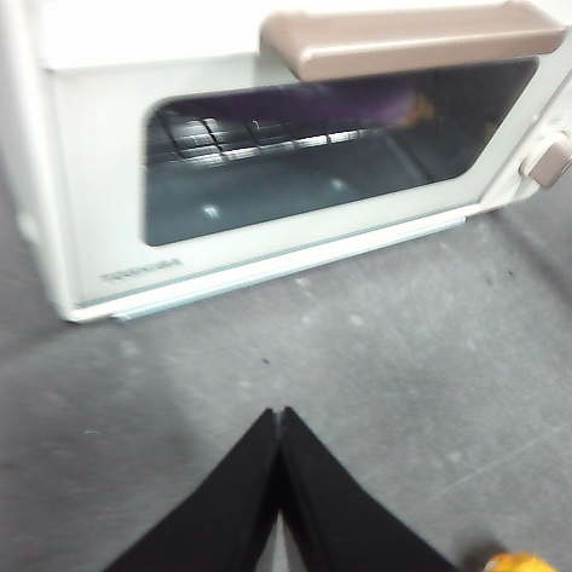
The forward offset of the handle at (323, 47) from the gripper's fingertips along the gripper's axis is 9.8 cm.
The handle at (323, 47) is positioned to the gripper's right.
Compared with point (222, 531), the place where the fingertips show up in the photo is higher.
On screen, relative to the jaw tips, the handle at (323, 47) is higher.
